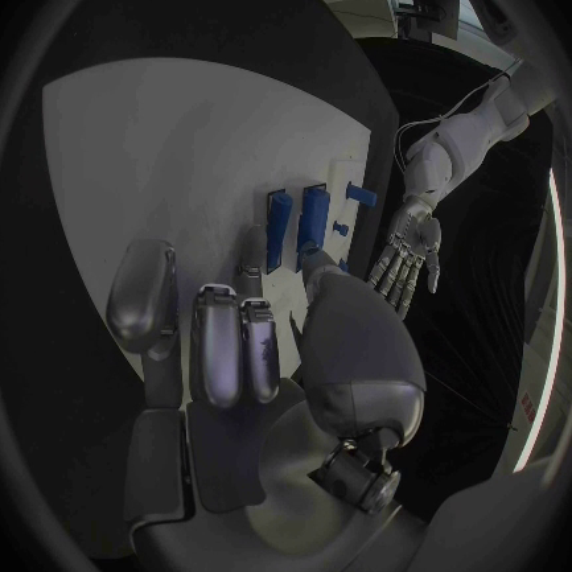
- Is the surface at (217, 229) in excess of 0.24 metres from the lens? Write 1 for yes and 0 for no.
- 0
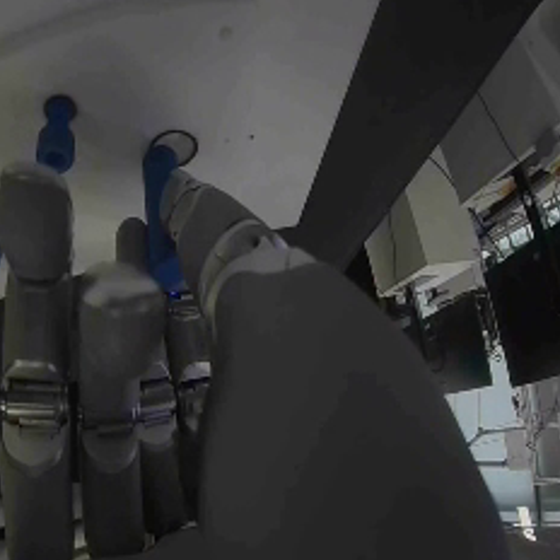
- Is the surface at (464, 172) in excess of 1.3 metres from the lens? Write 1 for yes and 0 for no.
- 0
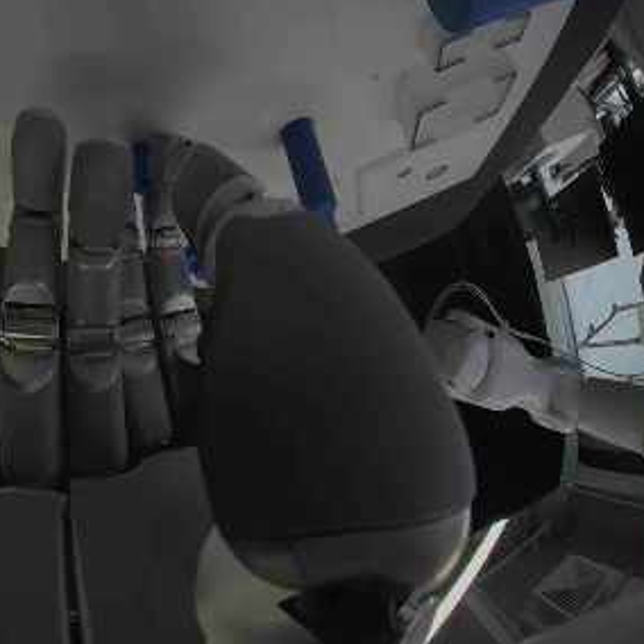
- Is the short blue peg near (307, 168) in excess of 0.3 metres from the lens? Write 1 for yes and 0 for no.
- 0
